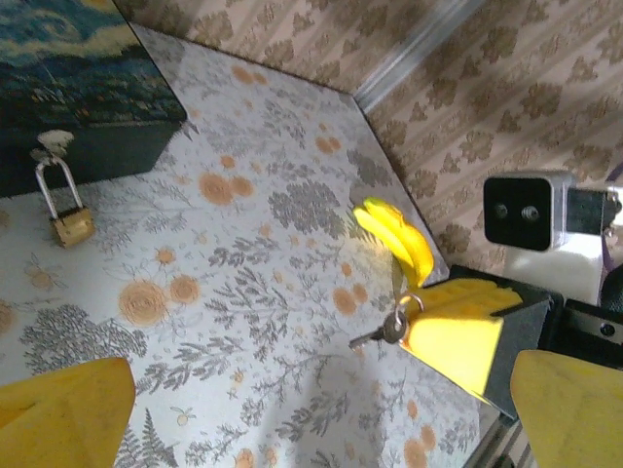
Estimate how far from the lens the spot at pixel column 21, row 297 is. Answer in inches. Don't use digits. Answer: Eleven inches.
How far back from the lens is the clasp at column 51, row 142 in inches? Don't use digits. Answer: Eleven inches.
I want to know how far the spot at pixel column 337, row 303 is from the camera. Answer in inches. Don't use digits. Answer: Twenty inches.
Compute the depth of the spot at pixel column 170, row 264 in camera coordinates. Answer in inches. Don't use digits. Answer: Fifteen inches.
